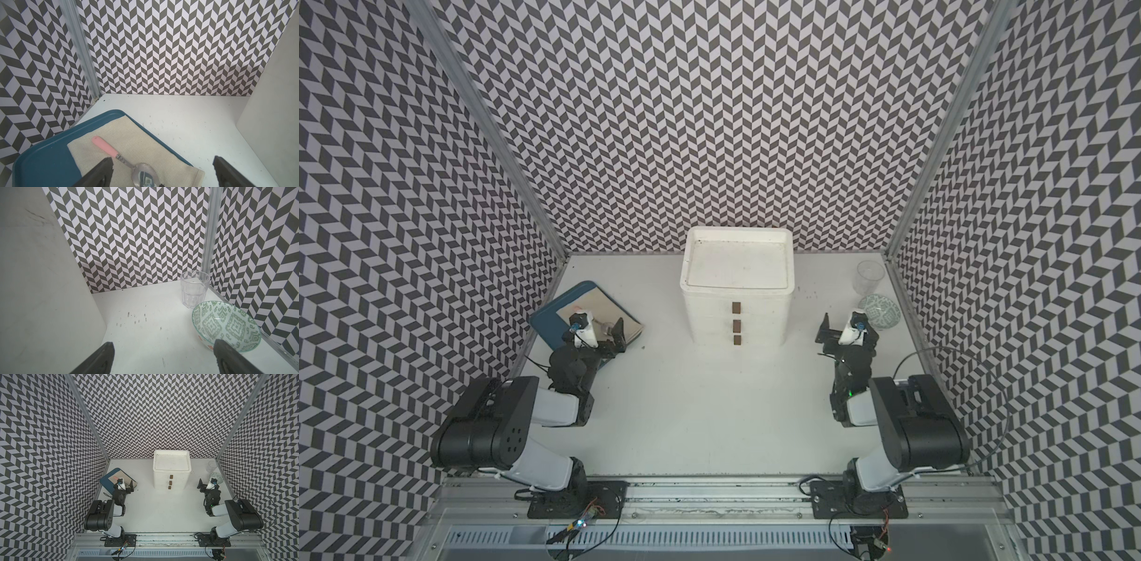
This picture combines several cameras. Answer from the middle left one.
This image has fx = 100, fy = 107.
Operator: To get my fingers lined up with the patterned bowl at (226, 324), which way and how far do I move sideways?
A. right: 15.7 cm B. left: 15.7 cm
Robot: A.
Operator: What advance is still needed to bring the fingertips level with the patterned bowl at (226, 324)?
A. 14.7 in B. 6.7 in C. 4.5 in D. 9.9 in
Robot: C.
